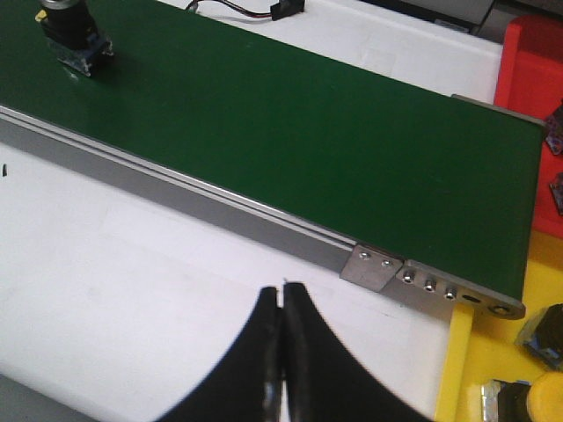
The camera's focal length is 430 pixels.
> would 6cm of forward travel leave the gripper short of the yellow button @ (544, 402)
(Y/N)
Y.
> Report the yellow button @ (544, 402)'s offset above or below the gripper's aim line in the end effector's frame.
Down 11.9cm.
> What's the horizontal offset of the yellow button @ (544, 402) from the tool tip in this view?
Right 14.4cm.
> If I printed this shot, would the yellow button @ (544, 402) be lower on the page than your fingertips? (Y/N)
Y.
